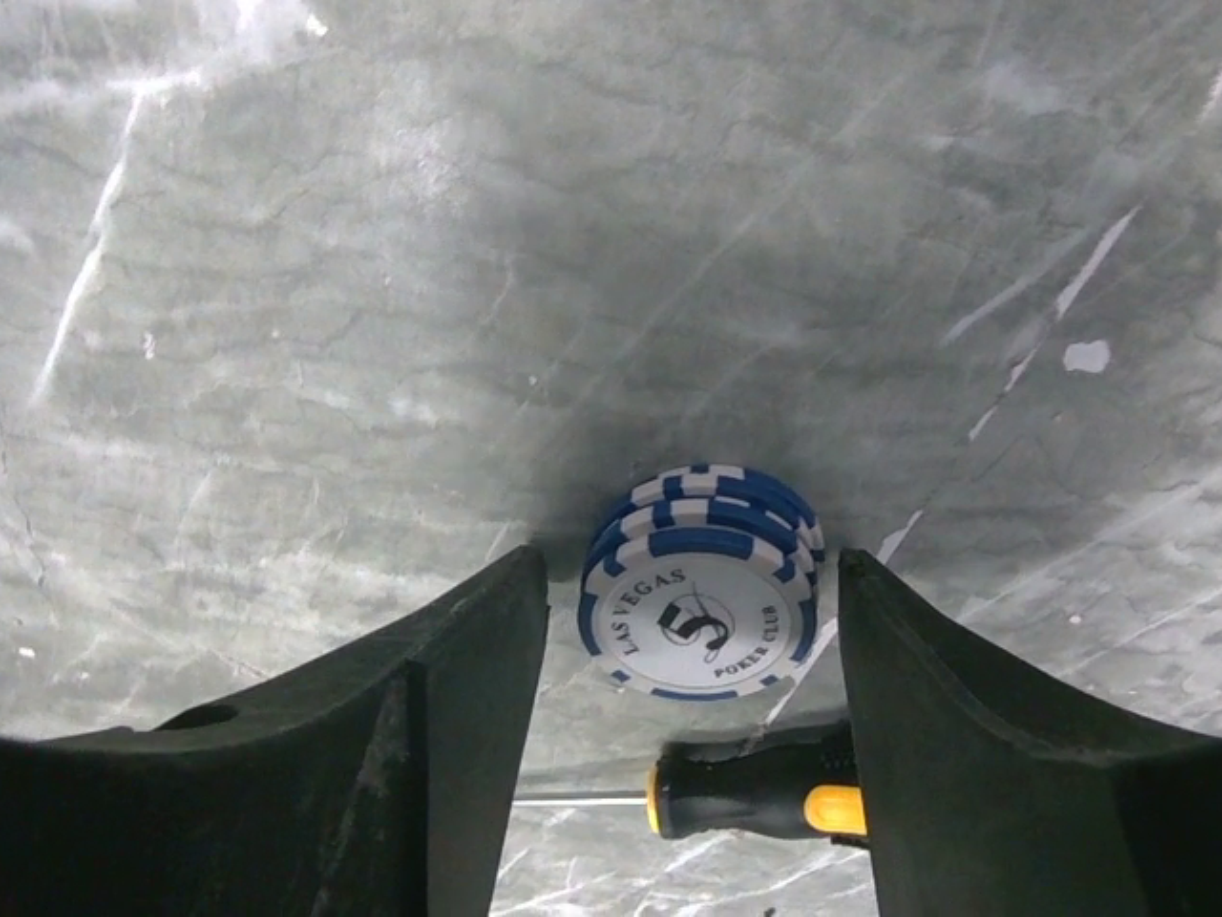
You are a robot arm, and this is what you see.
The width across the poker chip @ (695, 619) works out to 0.037 metres.
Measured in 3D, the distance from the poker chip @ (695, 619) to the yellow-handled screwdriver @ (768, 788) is 0.060 metres.
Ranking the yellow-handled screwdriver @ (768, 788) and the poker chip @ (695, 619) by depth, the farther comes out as the yellow-handled screwdriver.
